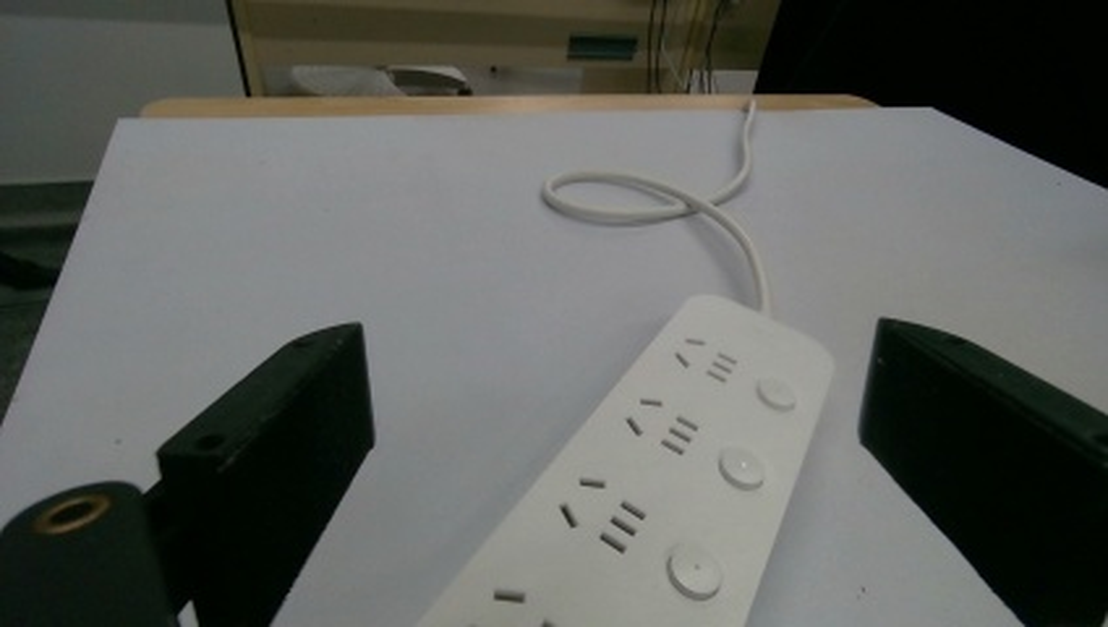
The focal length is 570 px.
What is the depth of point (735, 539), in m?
0.163
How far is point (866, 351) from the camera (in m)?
0.295
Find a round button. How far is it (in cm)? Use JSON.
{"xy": [693, 568], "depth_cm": 15.2}
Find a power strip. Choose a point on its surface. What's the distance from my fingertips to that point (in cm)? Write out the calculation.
Where the fingertips would meet: pixel (602, 351), depth ≈ 11.4 cm
Power strip: pixel (633, 542), depth ≈ 15.7 cm
Forward = object depth − fingertip depth = 15.7 − 11.4 = 4.3 cm
Right of the fingertips ≈ 1.2 cm
Down from the fingertips ≈ 5.6 cm
Distance = √(forward² + right² + down²) = √(4.3² + 1.2² + 5.6²) = 7.2 cm
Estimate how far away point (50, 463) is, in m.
0.187
